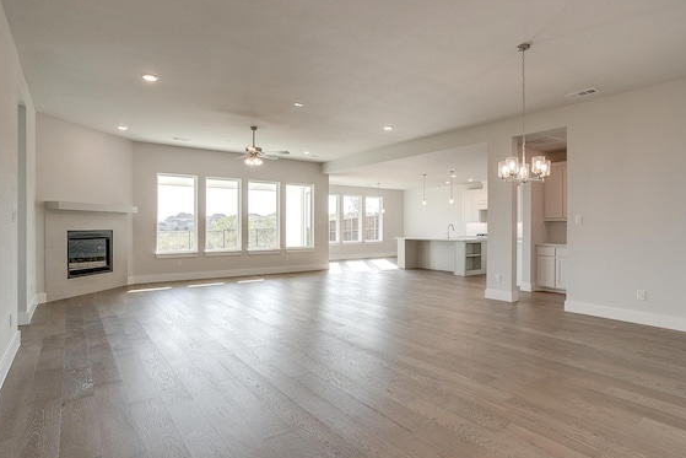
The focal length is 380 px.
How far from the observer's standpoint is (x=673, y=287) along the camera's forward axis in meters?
4.56

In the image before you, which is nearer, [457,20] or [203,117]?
[457,20]

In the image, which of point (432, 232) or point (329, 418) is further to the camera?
point (432, 232)

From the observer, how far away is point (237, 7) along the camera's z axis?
123 inches

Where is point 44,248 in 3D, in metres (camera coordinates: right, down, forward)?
(-4.86, 0.32, 6.49)

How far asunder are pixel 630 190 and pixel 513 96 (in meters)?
1.98

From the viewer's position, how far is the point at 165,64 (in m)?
4.28

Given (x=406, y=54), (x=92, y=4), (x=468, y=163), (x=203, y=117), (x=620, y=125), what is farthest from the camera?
(x=468, y=163)

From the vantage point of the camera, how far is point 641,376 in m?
3.12

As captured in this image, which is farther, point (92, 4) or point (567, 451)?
point (92, 4)

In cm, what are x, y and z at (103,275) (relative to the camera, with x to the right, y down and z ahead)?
(-462, 90, 766)

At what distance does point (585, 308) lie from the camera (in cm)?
537

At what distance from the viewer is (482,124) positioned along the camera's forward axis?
654 cm

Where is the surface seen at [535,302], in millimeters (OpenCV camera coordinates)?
(3192, 1217, 6228)

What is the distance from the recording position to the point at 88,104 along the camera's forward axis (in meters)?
5.83

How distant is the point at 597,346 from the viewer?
12.8 feet

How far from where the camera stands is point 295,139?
7877mm

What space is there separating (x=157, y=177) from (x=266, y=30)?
20.8ft

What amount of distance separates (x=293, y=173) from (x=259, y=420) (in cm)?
861

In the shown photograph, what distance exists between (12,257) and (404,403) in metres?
4.01

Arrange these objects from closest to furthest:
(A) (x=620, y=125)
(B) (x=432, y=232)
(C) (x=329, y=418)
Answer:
(C) (x=329, y=418), (A) (x=620, y=125), (B) (x=432, y=232)

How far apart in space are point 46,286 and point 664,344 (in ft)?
28.5

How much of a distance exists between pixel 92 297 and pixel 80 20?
197 inches
